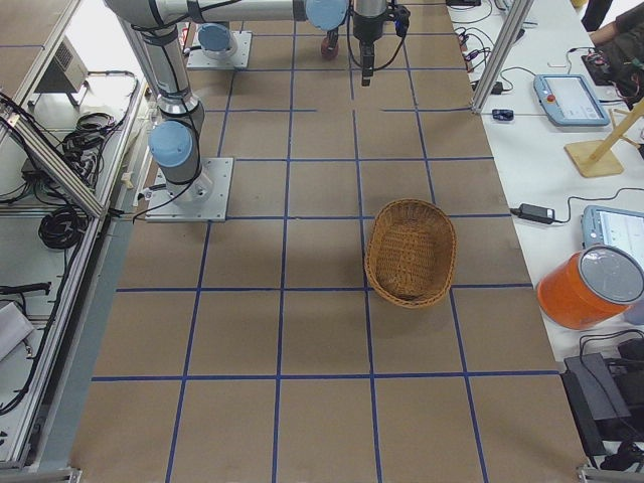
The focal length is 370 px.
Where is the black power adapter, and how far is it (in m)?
(528, 212), 1.254 m
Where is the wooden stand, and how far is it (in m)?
(597, 158), 1.363 m
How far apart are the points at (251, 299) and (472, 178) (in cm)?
83.0
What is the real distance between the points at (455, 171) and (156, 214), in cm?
99.6
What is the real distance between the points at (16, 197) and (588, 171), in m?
2.715
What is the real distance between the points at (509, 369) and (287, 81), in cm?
128.2
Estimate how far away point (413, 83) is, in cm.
149.8
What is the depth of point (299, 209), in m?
1.198
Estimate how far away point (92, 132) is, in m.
2.260
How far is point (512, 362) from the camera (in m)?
0.958
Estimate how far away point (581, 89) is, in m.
1.553
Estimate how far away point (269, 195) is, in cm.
122.6
